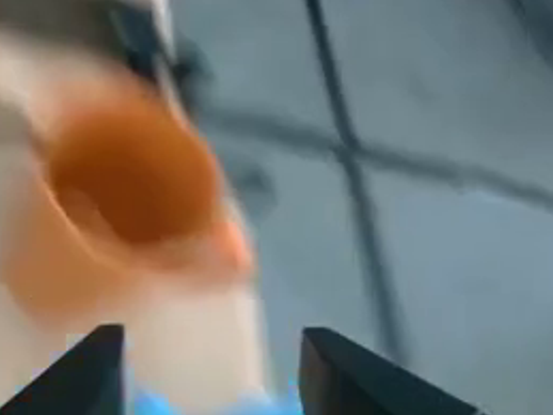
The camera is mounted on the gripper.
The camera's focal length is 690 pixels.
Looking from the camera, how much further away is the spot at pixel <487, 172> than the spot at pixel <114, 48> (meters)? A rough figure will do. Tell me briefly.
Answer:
That's about 1.9m.
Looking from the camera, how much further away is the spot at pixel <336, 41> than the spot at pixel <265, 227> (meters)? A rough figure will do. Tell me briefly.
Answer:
That's about 0.5m.
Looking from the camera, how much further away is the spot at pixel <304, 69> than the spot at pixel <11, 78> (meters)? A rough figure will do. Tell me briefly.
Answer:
That's about 1.7m.
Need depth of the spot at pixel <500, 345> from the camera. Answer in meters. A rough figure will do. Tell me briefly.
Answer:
It's 2.2m away.
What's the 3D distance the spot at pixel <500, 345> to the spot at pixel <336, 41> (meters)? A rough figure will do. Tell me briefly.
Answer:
1.1m
